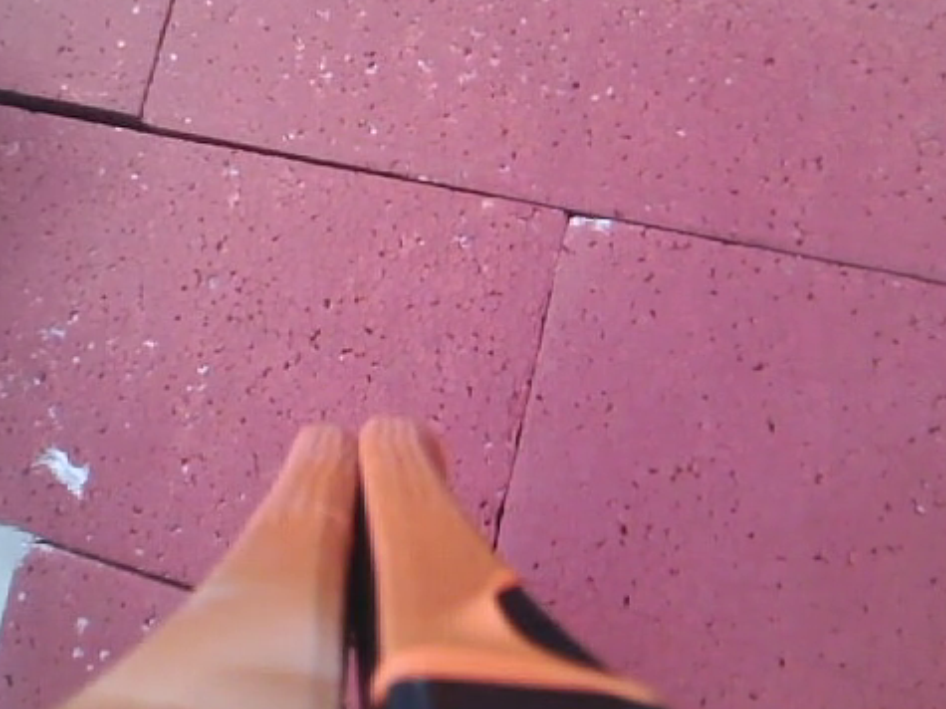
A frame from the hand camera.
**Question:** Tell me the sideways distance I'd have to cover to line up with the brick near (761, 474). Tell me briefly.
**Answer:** That's 9.5 cm to the right.

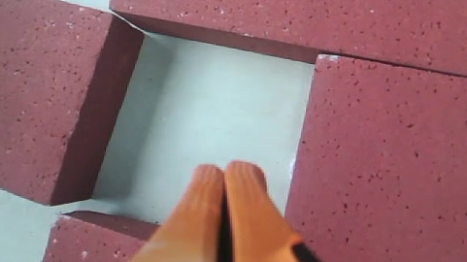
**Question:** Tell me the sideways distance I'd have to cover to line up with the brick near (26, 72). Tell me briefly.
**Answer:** That's 12.3 cm to the left.

